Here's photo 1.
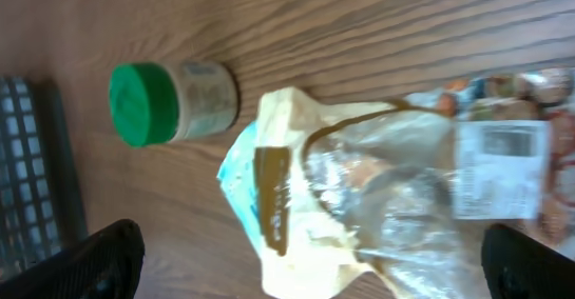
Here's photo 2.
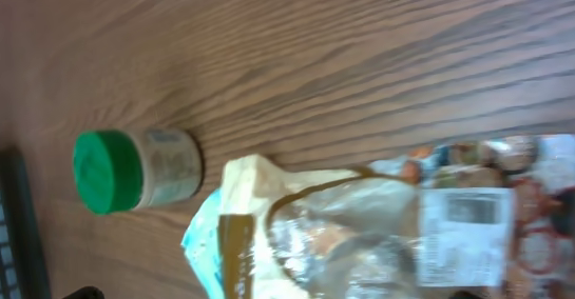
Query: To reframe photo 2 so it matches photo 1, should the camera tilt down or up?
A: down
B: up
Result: A: down
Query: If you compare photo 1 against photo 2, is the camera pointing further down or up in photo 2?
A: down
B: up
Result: B: up
